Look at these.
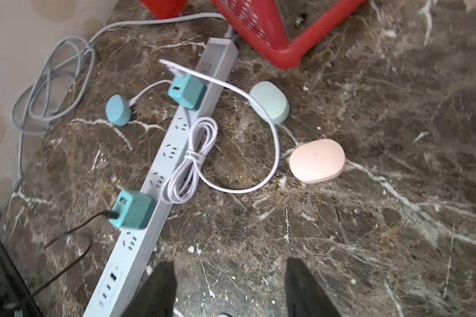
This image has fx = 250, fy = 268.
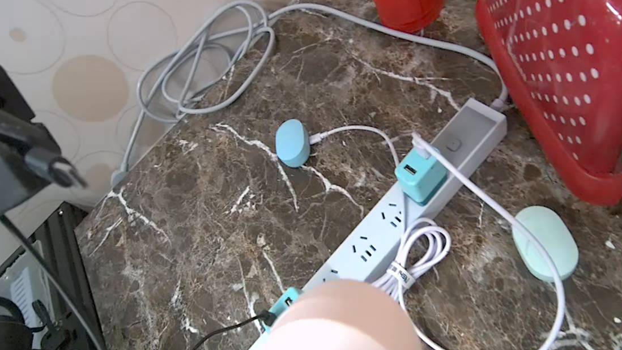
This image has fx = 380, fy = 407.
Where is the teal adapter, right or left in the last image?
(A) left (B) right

(B) right

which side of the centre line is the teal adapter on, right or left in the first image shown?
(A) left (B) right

(A) left

